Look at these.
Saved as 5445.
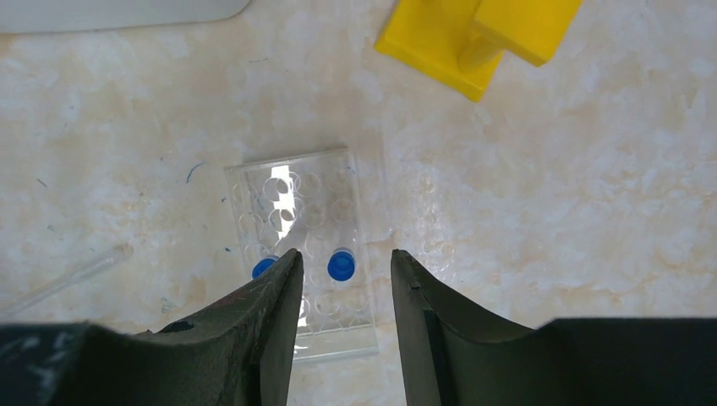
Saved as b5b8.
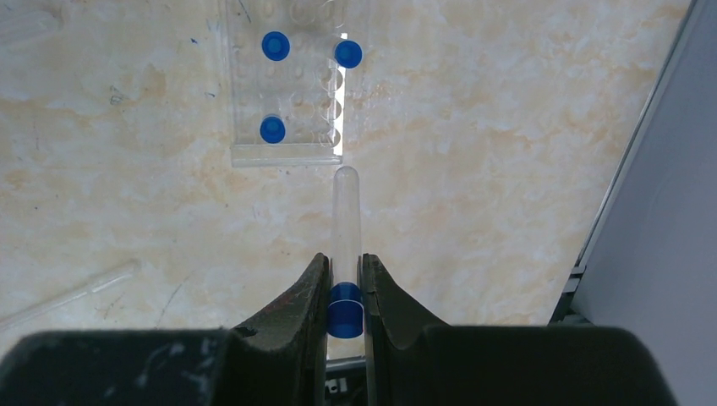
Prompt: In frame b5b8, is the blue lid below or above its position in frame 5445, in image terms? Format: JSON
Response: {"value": "above"}

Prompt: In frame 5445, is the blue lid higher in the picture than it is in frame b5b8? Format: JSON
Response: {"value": "no"}

